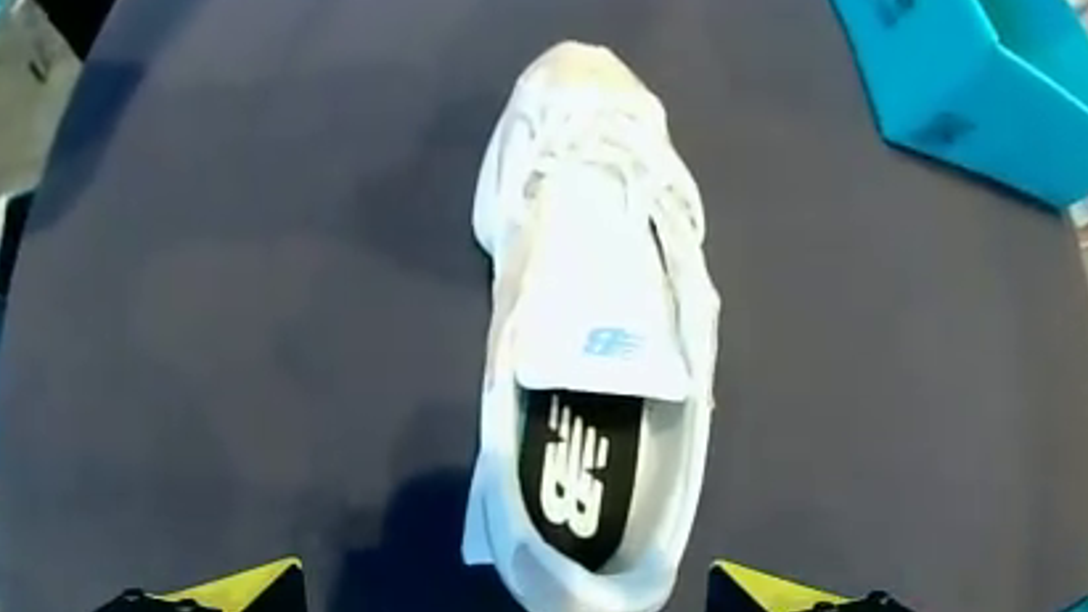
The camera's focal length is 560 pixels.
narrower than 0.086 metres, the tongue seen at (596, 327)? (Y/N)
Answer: Y
